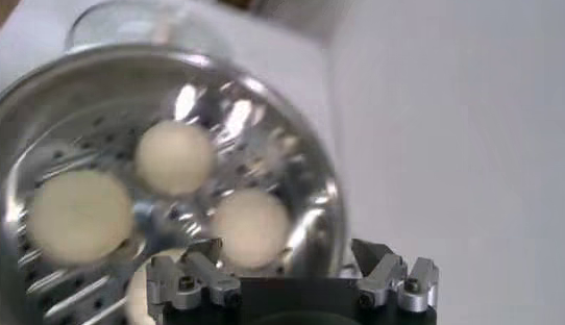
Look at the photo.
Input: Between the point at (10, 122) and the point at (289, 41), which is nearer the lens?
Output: the point at (10, 122)
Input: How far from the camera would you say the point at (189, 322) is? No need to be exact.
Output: roughly 131 millimeters
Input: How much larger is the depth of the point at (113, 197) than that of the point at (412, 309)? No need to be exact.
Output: roughly 123 millimeters
